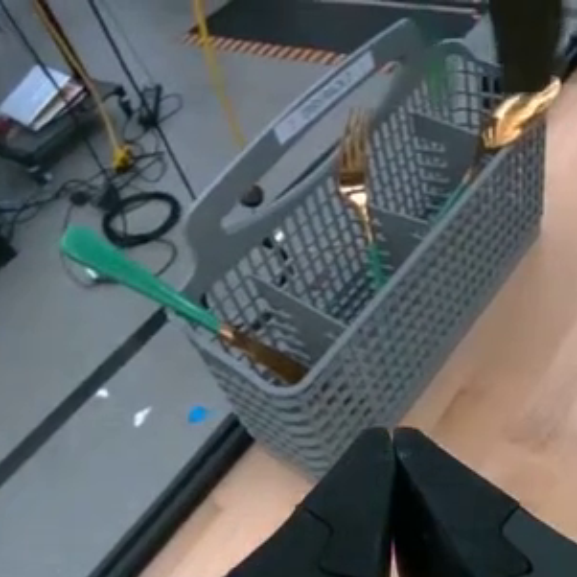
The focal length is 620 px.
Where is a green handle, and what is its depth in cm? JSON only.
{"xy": [87, 246], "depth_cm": 33.1}
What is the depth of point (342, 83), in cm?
40.5
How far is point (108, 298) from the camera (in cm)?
199.2
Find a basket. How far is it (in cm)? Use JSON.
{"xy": [321, 319], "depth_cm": 38.2}
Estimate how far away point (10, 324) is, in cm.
202.2
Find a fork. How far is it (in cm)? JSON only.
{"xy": [355, 144], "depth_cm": 42.7}
